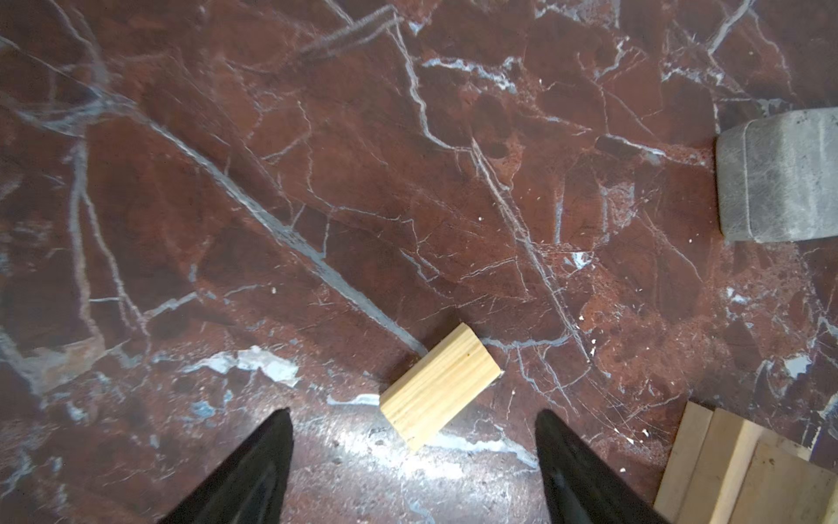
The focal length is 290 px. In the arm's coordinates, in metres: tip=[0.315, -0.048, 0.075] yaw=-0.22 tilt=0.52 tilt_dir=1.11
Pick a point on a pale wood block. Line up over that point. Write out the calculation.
Pale wood block: pixel (455, 372)
Where the gripper would land: (397, 364)
Offset right in the picture ≈ 0.029 m
Offset up in the picture ≈ -0.001 m
Picture right, in the arm's axes = (cos(yaw), sin(yaw)) = (cos(-0.22), sin(-0.22)) = (0.976, -0.218)
Picture up, in the arm's axes = (-sin(yaw), cos(yaw)) = (0.218, 0.976)
Move = offset right · picture right + offset up · picture up = 0.029 · (0.976, -0.218) + (-0.001) · (0.218, 0.976) = (0.028, -0.007) m
Goal = tip + move = (0.315, -0.048) + (0.028, -0.007) = (0.343, -0.055) m
Distance to move = √(0.028² + (-0.007)²) = 0.029 m
Lined up before moving (within 0.02 m)? 0.029 ≥ 0.02, so no
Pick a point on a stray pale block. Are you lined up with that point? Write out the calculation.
Stray pale block: pixel (731, 439)
Where the gripper would land: (397, 364)
Offset right in the picture ≈ 0.181 m
Offset up in the picture ≈ -0.038 m
Picture right, in the arm's axes = (cos(yaw), sin(yaw)) = (cos(-0.22), sin(-0.22)) = (0.976, -0.218)
Picture up, in the arm's axes = (-sin(yaw), cos(yaw)) = (0.218, 0.976)
Move = offset right · picture right + offset up · picture up = 0.181 · (0.976, -0.218) + (-0.038) · (0.218, 0.976) = (0.168, -0.077) m
Goal = tip + move = (0.315, -0.048) + (0.168, -0.077) = (0.483, -0.125) m
Distance to move = √(0.168² + (-0.077)²) = 0.185 m
Lined up (within 0.02 m)? 0.185 ≥ 0.02, so no
